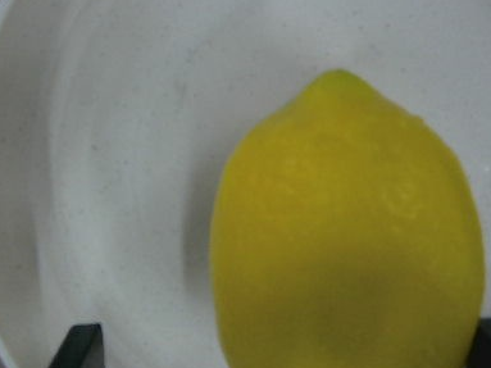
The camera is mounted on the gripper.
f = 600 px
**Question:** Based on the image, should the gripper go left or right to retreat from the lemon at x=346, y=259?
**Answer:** left

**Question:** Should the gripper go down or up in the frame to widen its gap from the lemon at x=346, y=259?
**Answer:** down

